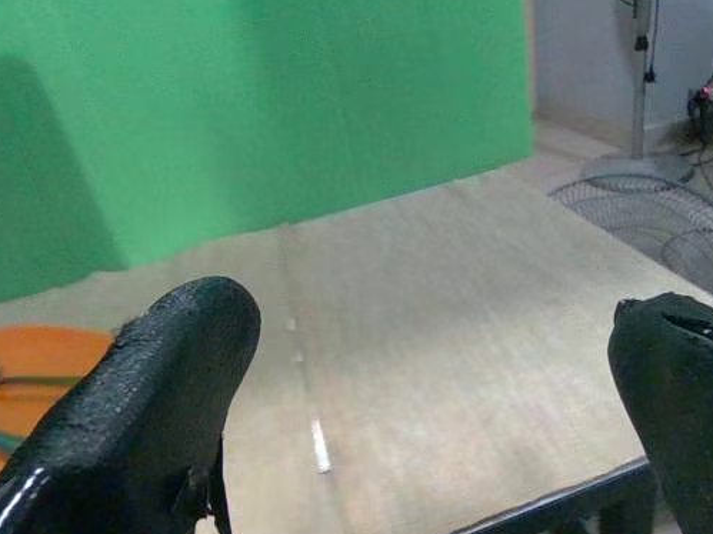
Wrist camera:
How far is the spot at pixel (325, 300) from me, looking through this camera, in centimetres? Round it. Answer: 40 cm
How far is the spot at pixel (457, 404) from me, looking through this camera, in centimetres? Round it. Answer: 28 cm
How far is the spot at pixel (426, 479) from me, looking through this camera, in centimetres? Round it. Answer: 25 cm
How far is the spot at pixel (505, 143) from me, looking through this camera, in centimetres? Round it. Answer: 54 cm
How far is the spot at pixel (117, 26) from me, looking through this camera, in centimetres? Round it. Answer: 43 cm
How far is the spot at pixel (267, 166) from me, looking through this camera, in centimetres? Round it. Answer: 50 cm
